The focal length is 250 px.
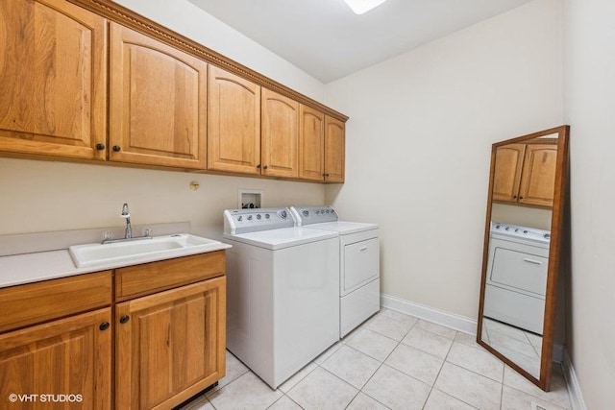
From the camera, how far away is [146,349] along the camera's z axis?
3.80ft

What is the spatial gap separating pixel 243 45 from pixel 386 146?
1666 mm

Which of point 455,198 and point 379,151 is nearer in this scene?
point 455,198

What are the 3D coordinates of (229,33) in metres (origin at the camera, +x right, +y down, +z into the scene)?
(-0.67, -1.47, 2.10)

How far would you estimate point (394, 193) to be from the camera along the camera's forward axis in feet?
8.22

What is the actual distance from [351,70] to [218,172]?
6.35 ft

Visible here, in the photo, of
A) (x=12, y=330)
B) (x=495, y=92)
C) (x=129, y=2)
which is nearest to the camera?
(x=12, y=330)

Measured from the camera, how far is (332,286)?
1898 millimetres

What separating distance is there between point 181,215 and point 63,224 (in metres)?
0.62

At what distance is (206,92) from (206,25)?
762 millimetres

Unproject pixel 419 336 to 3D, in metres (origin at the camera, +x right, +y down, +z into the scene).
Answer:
(0.94, 1.10, 2.06)

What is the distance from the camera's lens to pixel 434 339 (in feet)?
6.63

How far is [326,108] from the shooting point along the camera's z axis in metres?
2.56

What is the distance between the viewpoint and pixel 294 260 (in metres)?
1.60

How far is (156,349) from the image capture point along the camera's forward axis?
3.90 feet

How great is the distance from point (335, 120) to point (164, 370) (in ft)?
8.38

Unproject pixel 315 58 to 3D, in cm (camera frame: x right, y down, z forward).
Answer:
(8, -152, 254)

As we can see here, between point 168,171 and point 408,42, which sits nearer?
point 168,171

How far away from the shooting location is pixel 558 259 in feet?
4.91

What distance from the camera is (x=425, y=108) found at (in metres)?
2.30

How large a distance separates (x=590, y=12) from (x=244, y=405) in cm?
270

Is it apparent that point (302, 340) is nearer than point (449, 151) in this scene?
Yes

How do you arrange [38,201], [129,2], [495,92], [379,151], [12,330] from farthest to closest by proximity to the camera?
[379,151]
[495,92]
[129,2]
[38,201]
[12,330]
